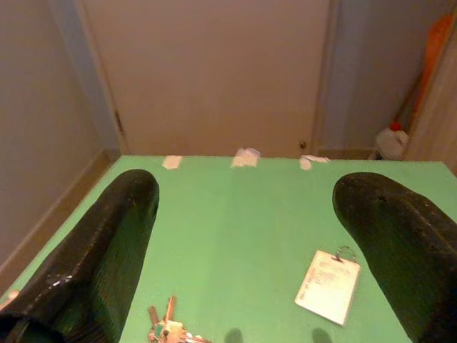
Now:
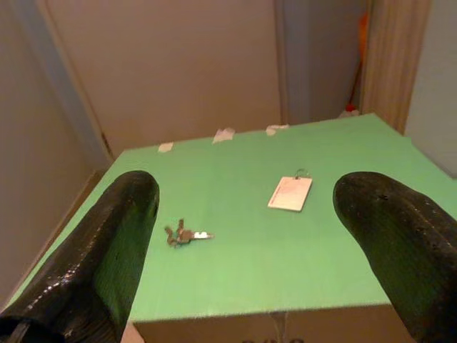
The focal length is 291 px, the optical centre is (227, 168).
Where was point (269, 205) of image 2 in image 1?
[297, 301]
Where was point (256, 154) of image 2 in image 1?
[284, 199]
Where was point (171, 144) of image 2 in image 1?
[180, 159]
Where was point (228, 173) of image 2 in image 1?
[245, 224]
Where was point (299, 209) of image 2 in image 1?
[341, 321]
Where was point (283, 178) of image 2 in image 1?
[318, 252]
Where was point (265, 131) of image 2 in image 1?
[298, 162]
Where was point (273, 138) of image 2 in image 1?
[309, 175]
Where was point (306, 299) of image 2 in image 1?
out of view
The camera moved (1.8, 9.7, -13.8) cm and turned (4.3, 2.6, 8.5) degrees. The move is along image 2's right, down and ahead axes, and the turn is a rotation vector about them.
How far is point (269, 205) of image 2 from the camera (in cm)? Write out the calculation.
Match in image 1: (297, 301)
Lens distortion: small
Corrected for the turn = (297, 301) rotated by (-4.3, -2.6, -8.5) degrees = (306, 315)
Shift in y = 315 - 205 = 110 px
Pixels from centre = 315 - 168 = 147 px
Depth = (focal length × move down - pixels from centre × move ahead) / shift = (291 × 9.7 - 147 × (-13.8)) / 110 = (2822.7 - (-2028.6)) / 110 = 4851.3 / 110 = 44.1 cm
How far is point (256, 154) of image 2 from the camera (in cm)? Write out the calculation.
Match in image 1: (284, 199)
Lens distortion: small
Corrected for the turn = (284, 199) rotated by (-4.3, -2.6, -8.5) degrees = (276, 213)
Shift in y = 213 - 154 = 59 px
Pixels from centre = 213 - 168 = 45 px
Depth = (focal length × move down - pixels from centre × move ahead) / shift = (291 × 9.7 - 45 × (-13.8)) / 59 = (2822.7 - (-621)) / 59 = 3443.7 / 59 = 58.4 cm
